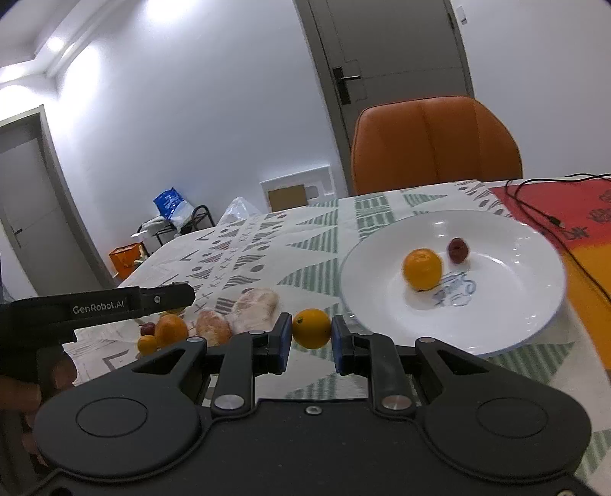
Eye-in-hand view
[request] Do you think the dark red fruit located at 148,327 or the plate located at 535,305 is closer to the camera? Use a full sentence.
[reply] Of the dark red fruit located at 148,327 and the plate located at 535,305, the one in front from the camera's view is the plate.
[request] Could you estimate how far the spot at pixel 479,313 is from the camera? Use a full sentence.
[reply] The camera is separated from the spot at pixel 479,313 by 20.6 cm.
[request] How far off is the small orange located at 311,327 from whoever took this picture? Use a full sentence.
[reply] From the look of it, the small orange located at 311,327 is 12.4 cm from the camera.
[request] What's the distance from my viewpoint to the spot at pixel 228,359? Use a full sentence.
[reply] The spot at pixel 228,359 lies at roughly 7.6 cm from the camera.
